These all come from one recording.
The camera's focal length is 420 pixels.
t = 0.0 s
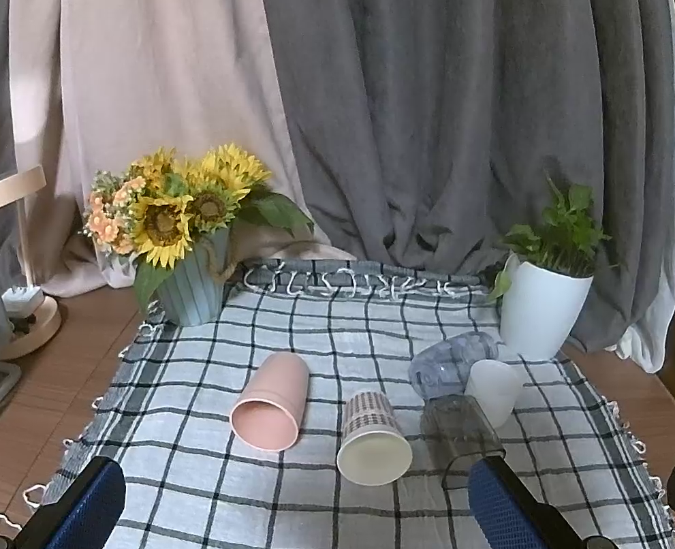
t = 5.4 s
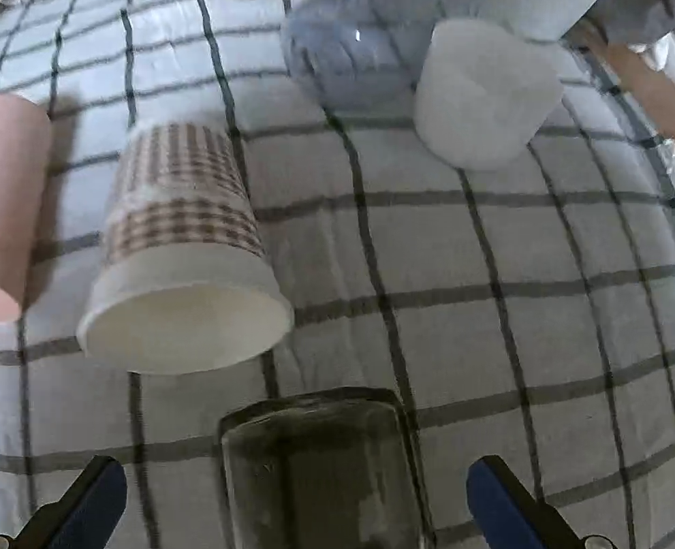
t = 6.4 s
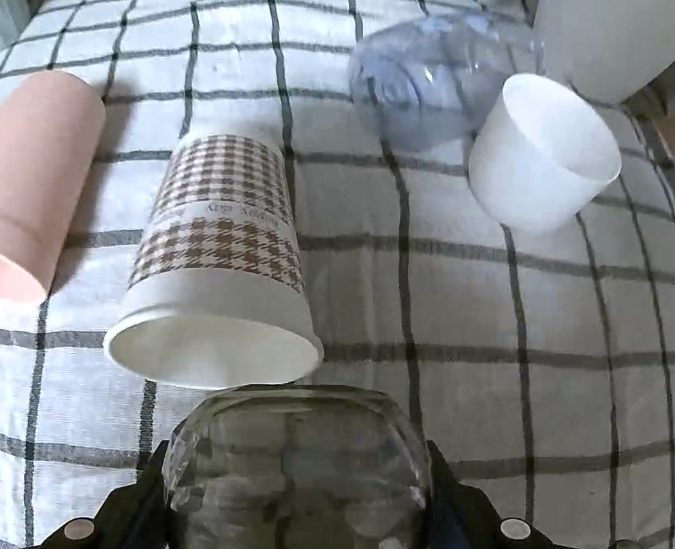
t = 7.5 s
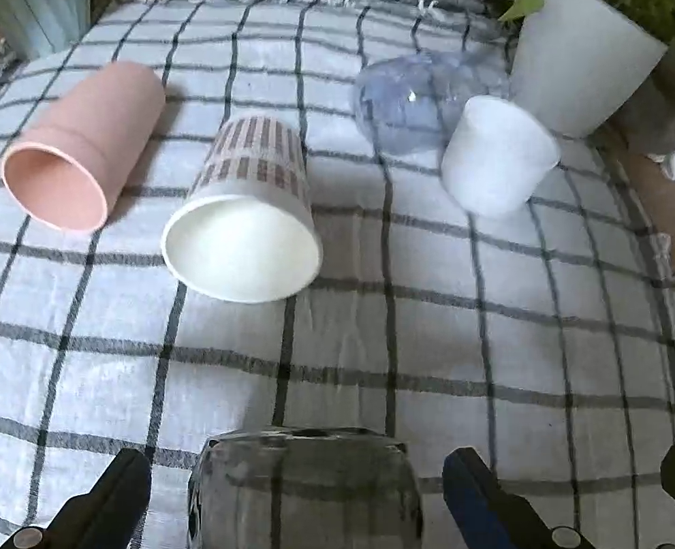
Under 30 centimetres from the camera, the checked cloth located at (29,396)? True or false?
true
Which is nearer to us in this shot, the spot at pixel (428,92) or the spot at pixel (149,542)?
the spot at pixel (149,542)
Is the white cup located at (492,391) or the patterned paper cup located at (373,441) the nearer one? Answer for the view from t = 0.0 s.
the patterned paper cup
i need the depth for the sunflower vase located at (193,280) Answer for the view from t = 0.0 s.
approximately 60.0 centimetres
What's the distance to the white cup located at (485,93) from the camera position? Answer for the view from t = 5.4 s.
approximately 16.6 centimetres
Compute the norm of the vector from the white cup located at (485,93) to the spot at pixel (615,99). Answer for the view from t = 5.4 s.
approximately 22.1 centimetres
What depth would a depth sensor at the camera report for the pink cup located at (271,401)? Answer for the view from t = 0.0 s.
approximately 39.6 centimetres
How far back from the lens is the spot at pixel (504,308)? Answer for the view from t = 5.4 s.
approximately 19.2 centimetres
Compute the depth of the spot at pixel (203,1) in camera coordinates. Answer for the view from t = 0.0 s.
approximately 53.4 centimetres
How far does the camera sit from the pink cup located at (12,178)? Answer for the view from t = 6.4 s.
approximately 13.1 centimetres
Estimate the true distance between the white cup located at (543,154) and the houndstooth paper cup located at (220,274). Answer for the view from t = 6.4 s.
approximately 14.2 centimetres
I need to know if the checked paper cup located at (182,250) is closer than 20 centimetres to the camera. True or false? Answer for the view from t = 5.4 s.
true
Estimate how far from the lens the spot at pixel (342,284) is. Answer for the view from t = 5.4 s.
approximately 18.7 centimetres
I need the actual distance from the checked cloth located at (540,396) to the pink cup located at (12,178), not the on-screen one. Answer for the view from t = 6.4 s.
approximately 25.7 centimetres
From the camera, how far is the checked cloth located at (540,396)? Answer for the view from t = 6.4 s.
approximately 18.0 centimetres
